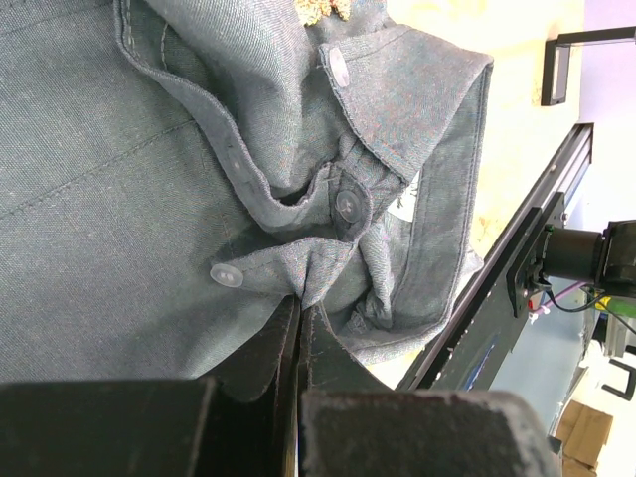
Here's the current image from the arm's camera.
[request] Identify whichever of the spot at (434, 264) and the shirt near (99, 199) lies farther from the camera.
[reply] The spot at (434, 264)
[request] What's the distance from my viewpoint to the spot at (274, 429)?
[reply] 61mm
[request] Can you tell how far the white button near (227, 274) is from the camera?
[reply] 143mm
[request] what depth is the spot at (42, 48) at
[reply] 103mm
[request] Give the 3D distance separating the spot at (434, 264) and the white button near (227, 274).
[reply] 108mm
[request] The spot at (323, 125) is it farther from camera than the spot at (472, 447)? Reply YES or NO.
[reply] YES
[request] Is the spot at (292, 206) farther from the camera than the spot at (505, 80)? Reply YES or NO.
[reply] NO
